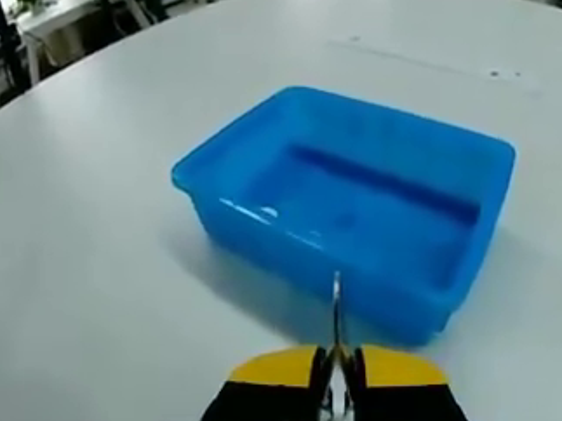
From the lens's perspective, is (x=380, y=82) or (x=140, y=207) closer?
(x=140, y=207)

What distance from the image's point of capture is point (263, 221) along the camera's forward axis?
174mm

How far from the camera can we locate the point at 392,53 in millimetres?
420

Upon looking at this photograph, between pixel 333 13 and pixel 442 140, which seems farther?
pixel 333 13

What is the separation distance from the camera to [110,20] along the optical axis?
1596mm

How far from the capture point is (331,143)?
10.44 inches

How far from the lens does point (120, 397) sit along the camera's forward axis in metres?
0.17

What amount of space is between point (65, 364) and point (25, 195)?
8.24 inches

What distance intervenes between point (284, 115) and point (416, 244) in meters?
0.13

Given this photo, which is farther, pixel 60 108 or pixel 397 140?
pixel 60 108

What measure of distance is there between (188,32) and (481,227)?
628 millimetres

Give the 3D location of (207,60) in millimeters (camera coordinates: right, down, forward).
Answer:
(-108, -207, 479)

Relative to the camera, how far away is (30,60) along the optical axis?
1489 mm

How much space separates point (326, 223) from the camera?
23.1 cm

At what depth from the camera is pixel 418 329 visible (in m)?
0.15

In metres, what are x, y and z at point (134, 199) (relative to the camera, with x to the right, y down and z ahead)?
(-0.117, -0.007, 0.279)

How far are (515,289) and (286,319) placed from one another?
5.08 inches
